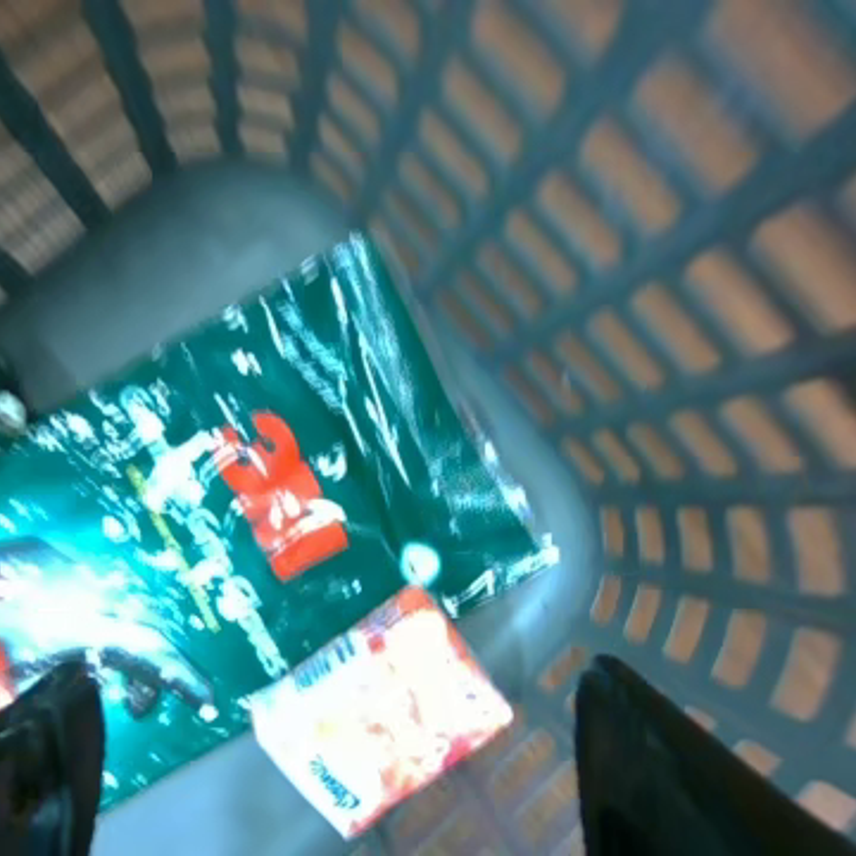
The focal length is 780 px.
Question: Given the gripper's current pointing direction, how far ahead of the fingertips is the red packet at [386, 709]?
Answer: Estimated 11.7 centimeters.

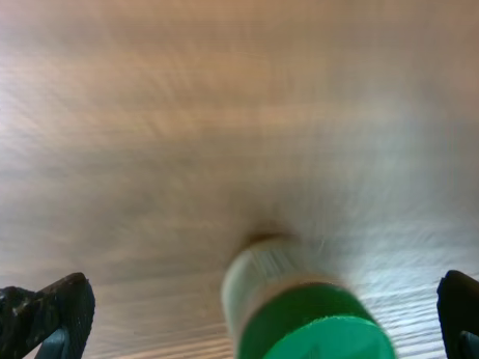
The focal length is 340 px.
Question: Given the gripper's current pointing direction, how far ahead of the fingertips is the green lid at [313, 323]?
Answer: Estimated 2.0 centimeters.

